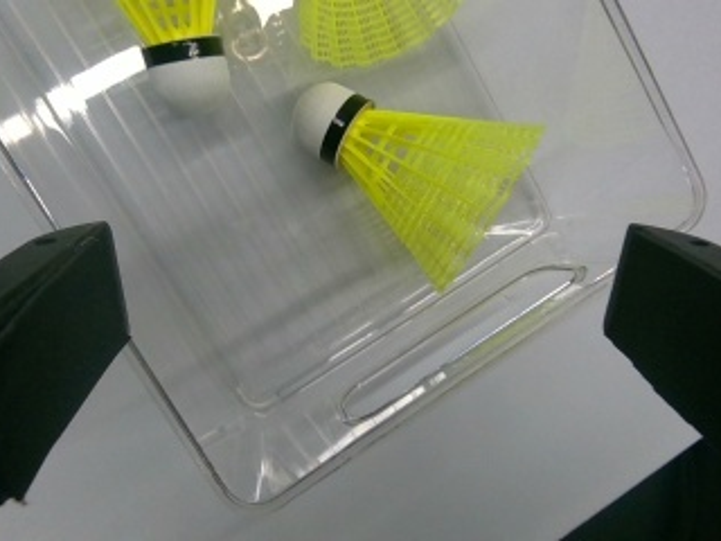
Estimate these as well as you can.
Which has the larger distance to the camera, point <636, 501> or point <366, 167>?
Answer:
point <636, 501>
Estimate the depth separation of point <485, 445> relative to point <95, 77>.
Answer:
about 30 mm
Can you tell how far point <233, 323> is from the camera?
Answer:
about 204 mm
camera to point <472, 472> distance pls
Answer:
about 222 mm
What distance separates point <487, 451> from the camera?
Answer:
about 227 mm
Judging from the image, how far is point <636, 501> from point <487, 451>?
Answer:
about 101 mm
